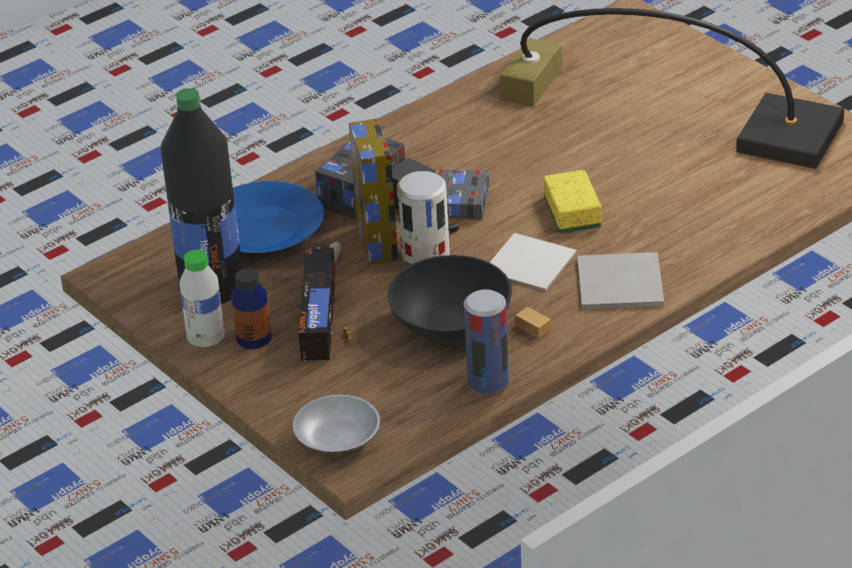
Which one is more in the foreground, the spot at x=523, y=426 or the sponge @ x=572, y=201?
The sponge @ x=572, y=201
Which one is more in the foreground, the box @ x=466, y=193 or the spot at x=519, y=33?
The box @ x=466, y=193
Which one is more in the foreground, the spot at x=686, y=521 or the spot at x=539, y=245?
The spot at x=686, y=521
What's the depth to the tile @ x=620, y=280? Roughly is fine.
11 feet
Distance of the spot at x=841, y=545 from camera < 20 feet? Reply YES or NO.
YES
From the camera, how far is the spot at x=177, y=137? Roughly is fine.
11 feet
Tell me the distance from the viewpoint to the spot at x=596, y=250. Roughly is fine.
11 feet
